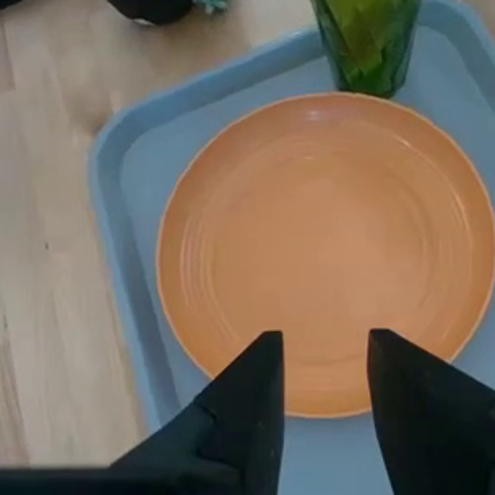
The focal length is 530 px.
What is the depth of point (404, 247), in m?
0.394
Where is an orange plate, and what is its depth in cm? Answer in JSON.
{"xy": [325, 244], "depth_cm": 40.9}
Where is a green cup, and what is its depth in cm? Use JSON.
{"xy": [364, 25], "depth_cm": 35.3}
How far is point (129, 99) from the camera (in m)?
0.502
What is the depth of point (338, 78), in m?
0.434
